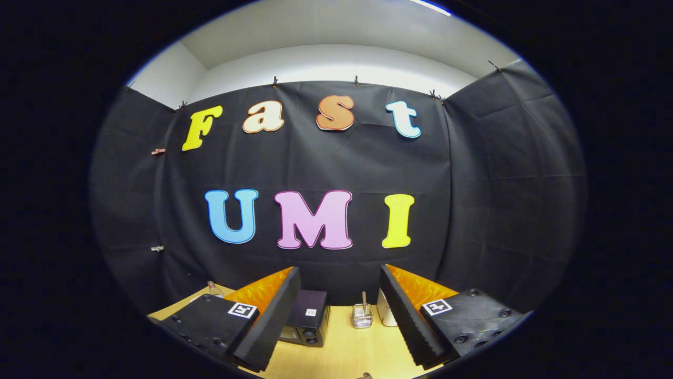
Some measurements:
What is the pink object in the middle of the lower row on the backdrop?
A letter M.
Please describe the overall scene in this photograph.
A fisheye view shows two dark gripper fingers with orange inner parts above a light wooden table. Behind the table hangs a black fabric backdrop bearing large colourful letters in two rows. A dark box-shaped appliance and a few small items rest on the table between the fingers.
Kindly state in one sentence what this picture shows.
The picture shows a two-fingered gripper over a wooden table, facing a black curtain decorated with colourful letters.
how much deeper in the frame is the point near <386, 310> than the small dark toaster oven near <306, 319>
approximately 5.0 inches
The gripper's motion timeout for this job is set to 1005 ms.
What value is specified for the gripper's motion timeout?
1005 ms.
